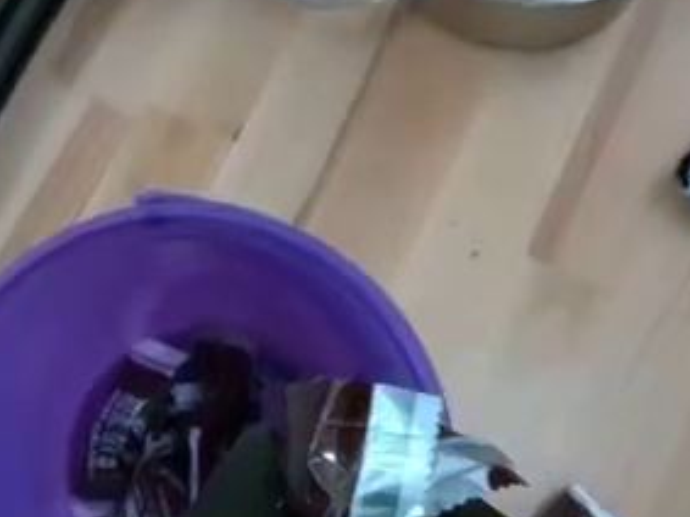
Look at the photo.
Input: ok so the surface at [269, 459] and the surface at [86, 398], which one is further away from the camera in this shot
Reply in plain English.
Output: That's the surface at [86, 398].
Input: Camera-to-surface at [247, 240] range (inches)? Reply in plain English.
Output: 8.8 inches from the camera.
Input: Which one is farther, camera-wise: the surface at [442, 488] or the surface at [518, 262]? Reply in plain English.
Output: I'd go with the surface at [518, 262].
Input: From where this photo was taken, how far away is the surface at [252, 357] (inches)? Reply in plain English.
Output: It's roughly 12.2 inches from the lens.
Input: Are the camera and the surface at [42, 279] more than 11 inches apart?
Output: no
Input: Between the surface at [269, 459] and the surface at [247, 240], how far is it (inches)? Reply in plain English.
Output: About 5.3 inches.
